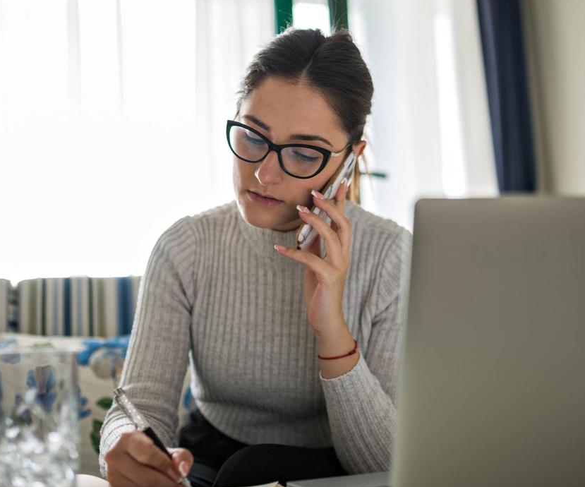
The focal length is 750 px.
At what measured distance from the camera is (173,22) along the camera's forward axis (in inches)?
113

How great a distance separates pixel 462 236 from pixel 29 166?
2316 mm

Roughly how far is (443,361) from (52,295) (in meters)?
1.59

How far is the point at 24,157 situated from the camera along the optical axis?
8.65 feet

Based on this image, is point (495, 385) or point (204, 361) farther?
point (204, 361)

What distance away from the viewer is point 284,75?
1.32 metres

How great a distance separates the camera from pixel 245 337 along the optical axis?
1387mm

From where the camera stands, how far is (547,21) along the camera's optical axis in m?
3.23

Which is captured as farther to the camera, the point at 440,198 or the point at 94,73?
the point at 94,73

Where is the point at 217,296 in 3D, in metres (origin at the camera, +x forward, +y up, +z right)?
(1.40, -0.10, -0.14)

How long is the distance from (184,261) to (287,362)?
26 cm

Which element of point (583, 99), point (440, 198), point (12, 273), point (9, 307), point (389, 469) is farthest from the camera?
point (583, 99)

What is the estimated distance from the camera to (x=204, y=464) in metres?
1.37

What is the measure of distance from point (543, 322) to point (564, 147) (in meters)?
2.80

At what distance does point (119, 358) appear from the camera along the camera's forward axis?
1.86 meters

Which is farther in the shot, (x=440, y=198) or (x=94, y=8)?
(x=94, y=8)

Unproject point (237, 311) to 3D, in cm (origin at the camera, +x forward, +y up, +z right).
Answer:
(140, -13, -10)

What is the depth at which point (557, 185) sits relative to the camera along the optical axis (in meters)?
3.28

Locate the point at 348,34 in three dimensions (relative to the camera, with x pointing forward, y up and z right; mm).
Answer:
(1451, 408, 110)

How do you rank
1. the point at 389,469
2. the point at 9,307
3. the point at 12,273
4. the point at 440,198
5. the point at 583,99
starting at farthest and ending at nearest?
the point at 583,99, the point at 12,273, the point at 9,307, the point at 389,469, the point at 440,198

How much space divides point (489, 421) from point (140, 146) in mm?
2343

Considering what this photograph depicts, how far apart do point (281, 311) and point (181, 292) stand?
191 millimetres

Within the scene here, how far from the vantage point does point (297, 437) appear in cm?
138
